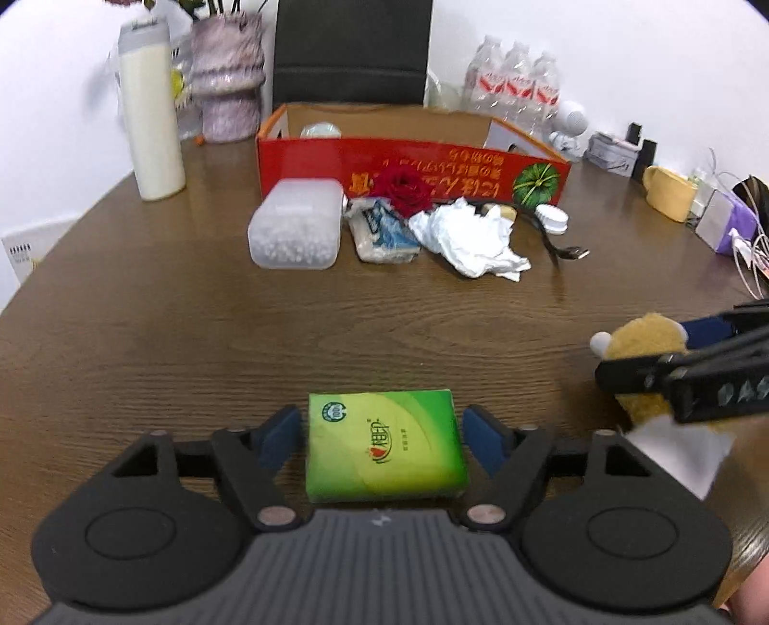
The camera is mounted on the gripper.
What's the green tissue pack near (375, 445)'s width? (Unit: meters) A rough figure will do.
About 0.06 m across.
Which is nearer to the camera, would you say: the white bottle near (161, 140) or the green tissue pack near (375, 445)?
Looks like the green tissue pack.
Which of the yellow mug near (671, 193) or the red cardboard box near (465, 155) is the shorter distance from the camera?
the red cardboard box
